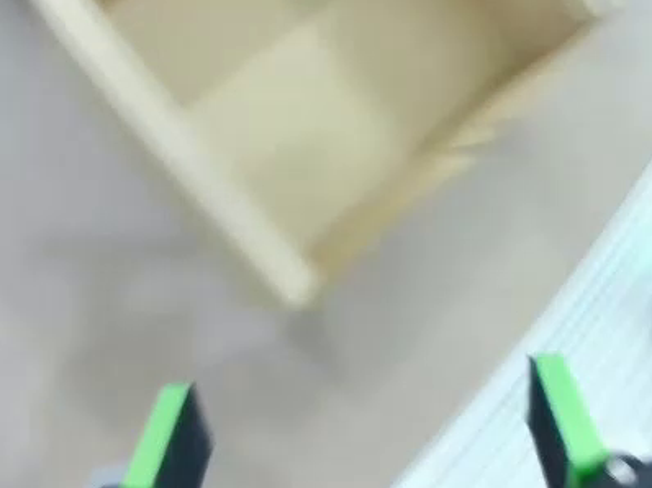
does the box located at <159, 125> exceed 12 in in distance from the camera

No.

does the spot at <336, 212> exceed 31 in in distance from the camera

No.

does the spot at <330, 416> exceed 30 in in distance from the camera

No.

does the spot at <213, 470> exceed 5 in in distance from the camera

Yes.

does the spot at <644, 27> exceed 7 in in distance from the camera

Yes.

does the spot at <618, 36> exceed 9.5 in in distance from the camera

Yes.

